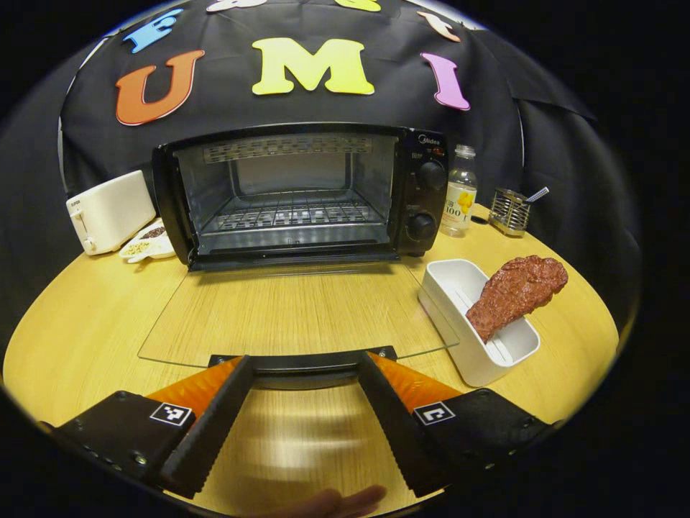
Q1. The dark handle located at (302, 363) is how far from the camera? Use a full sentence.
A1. From the lens, the dark handle located at (302, 363) is about 14.0 cm away.

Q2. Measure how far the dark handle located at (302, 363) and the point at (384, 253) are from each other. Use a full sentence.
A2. As the crow flies, the dark handle located at (302, 363) to the point at (384, 253) is 19.5 cm.

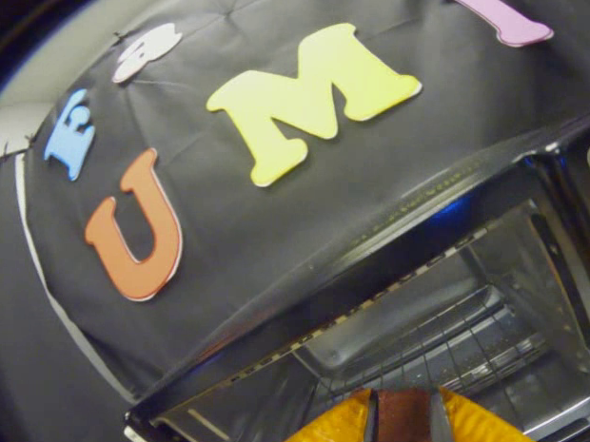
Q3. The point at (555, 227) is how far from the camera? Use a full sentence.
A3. From the lens, the point at (555, 227) is about 7.4 cm away.

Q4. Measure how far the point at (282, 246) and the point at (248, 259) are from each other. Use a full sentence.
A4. As the crow flies, the point at (282, 246) to the point at (248, 259) is 7.4 cm.

